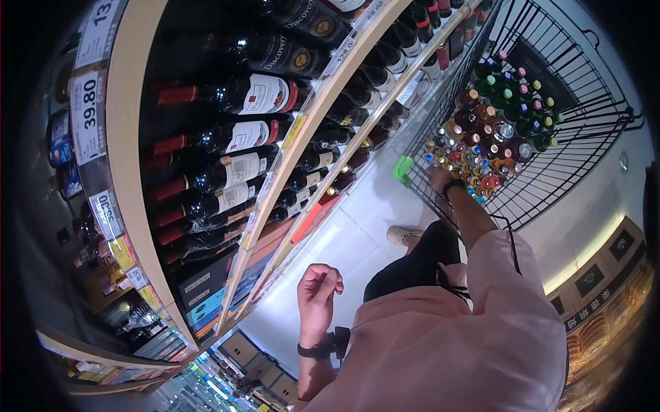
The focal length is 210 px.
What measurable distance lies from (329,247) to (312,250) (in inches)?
7.76

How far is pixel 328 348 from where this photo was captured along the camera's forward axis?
14.02 inches

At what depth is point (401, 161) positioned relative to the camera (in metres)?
0.528

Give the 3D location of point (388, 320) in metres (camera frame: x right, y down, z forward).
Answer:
(0.080, 0.170, 0.308)

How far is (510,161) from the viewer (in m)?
0.537

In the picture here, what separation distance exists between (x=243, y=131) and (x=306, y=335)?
0.374 metres

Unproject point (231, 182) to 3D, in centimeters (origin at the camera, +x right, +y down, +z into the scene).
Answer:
(-21.5, -6.7, 38.2)

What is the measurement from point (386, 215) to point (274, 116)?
118.1cm

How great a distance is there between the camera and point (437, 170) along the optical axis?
1.958 feet

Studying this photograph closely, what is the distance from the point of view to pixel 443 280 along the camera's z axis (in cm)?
42.7

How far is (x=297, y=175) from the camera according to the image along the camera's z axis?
0.751 m

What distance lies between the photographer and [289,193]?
0.807 metres

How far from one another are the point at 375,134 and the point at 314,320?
90.7 centimetres

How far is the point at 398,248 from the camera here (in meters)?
1.425

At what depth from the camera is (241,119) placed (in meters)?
0.322

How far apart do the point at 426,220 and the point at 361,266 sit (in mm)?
681

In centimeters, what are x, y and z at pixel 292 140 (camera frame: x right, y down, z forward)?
(-10.5, -16.7, 44.7)
